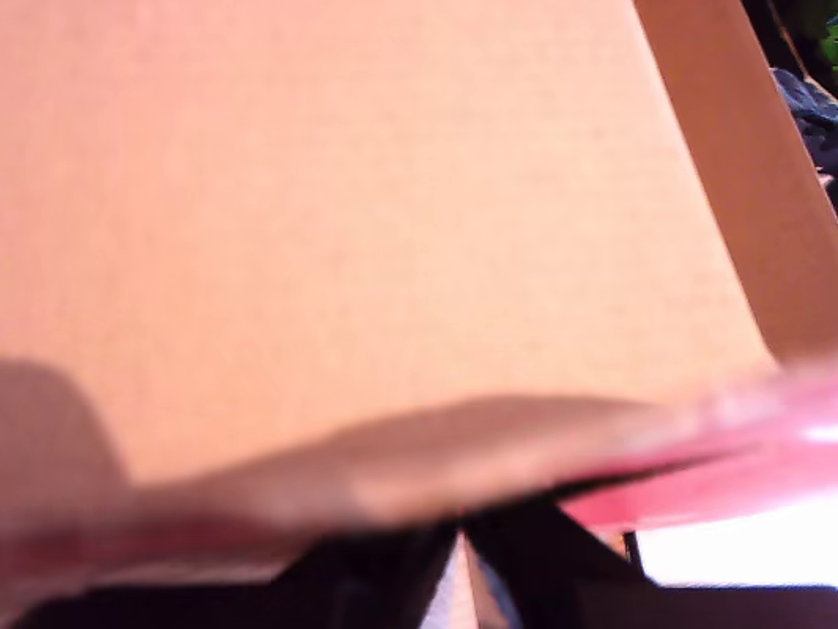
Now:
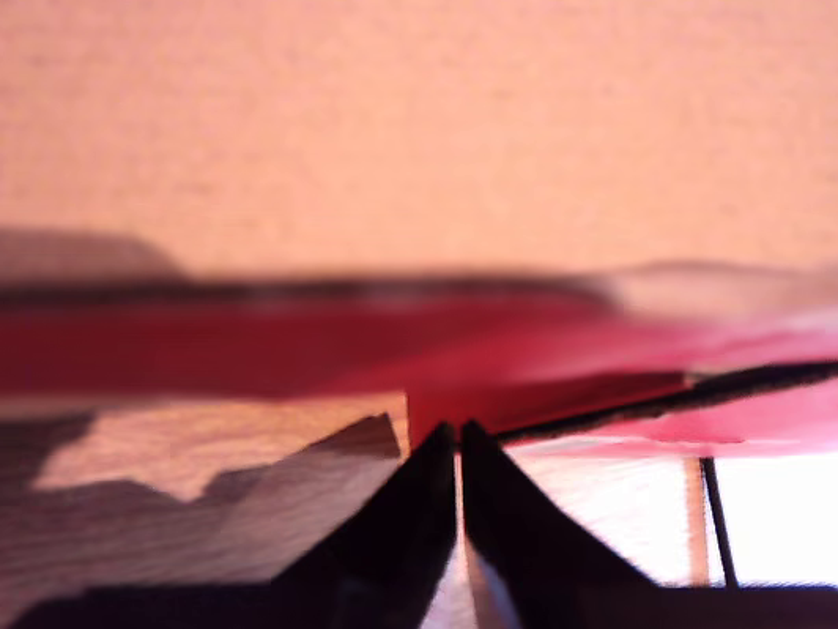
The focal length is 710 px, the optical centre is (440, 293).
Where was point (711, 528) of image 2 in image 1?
hidden
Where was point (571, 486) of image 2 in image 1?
hidden
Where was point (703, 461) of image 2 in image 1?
[623, 535]
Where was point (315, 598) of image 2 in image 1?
on the gripper
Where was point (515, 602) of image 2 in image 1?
on the gripper
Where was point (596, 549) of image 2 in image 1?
on the gripper
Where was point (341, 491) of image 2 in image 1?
hidden
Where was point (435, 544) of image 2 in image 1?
on the gripper
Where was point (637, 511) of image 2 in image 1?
hidden
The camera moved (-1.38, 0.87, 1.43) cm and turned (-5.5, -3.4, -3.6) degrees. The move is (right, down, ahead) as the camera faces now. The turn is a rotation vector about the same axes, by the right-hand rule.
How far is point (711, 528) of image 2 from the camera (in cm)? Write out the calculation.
In image 1: hidden, so can't triangulate
Depth by eye: about 23.4 cm
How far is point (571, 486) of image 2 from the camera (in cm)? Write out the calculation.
In image 1: hidden, so can't triangulate
Depth by eye: about 19.7 cm
